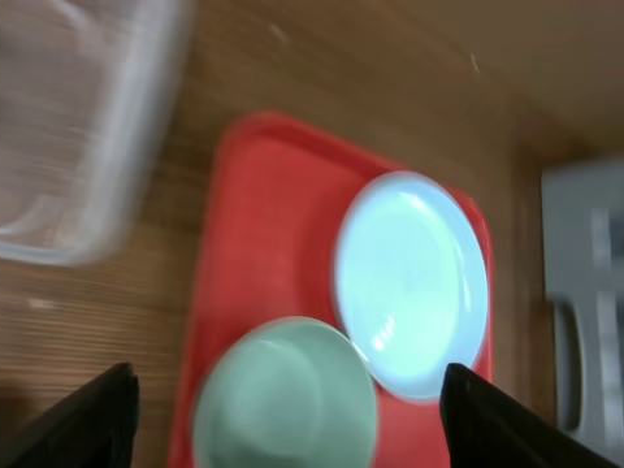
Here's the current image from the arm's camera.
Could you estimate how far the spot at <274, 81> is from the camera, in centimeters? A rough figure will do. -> around 33 cm
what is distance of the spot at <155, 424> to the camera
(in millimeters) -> around 238 mm
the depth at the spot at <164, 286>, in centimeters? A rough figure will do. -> around 25 cm
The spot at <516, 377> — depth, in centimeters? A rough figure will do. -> around 45 cm
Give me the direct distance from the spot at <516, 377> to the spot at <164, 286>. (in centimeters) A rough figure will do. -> around 38 cm
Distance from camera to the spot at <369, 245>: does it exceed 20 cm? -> yes
